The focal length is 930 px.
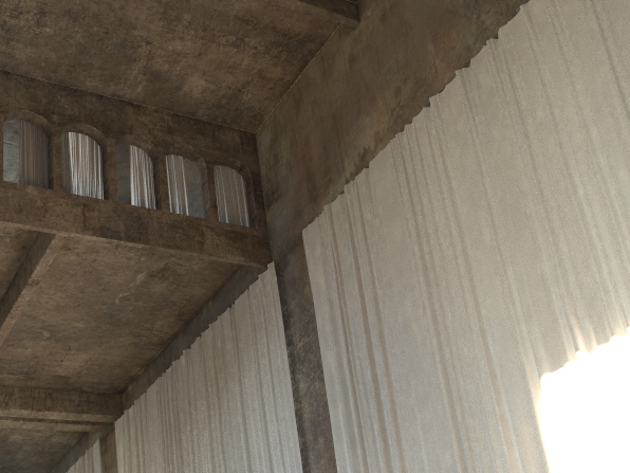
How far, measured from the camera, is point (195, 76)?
51.8 feet

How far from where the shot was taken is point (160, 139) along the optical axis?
52.6 ft

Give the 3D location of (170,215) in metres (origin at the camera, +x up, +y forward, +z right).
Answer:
(0.33, 15.31, -2.34)

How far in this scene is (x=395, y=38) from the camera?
44.9 ft

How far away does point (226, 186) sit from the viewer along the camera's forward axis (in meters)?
16.8

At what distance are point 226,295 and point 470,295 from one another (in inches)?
285

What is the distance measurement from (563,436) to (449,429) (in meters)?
1.80

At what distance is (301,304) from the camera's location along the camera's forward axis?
14.8 metres

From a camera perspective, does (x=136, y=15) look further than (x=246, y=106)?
No

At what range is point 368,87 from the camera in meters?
14.1

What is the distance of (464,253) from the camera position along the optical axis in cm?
1124

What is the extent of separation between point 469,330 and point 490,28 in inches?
150

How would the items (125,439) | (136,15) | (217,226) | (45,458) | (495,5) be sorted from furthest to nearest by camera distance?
(45,458), (125,439), (217,226), (136,15), (495,5)

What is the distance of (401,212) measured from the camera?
41.2 feet

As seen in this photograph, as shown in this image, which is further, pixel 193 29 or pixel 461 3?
pixel 193 29

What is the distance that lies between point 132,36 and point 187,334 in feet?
20.5

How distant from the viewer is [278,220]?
15947mm

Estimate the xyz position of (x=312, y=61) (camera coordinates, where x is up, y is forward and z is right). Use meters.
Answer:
(2.86, 15.79, -0.03)

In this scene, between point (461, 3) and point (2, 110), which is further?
point (2, 110)

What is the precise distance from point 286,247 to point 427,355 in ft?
15.1

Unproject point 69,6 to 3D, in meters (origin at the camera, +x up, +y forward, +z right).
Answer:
(3.32, 14.16, -3.58)

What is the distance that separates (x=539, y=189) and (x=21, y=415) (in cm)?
1403

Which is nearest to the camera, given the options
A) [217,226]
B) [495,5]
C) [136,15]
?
[495,5]
